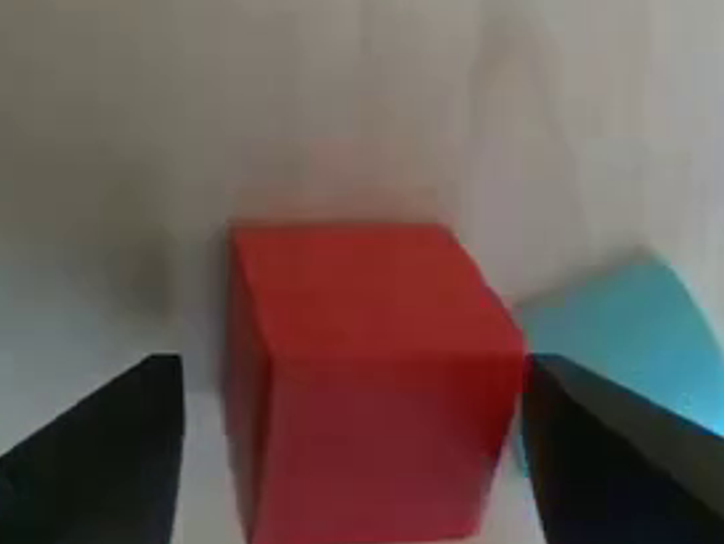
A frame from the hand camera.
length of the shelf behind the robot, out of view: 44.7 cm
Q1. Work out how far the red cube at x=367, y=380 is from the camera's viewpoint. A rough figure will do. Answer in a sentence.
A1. Its depth is about 0.09 m.

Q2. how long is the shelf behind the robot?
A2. 44.7 cm

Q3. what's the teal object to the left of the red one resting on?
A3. the teal object is on the right, not the left

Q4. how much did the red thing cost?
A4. i can't tell what it cost from a photo.

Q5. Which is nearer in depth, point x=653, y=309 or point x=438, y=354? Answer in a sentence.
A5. It's point x=438, y=354.

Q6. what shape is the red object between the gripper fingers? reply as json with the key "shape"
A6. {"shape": "cube"}

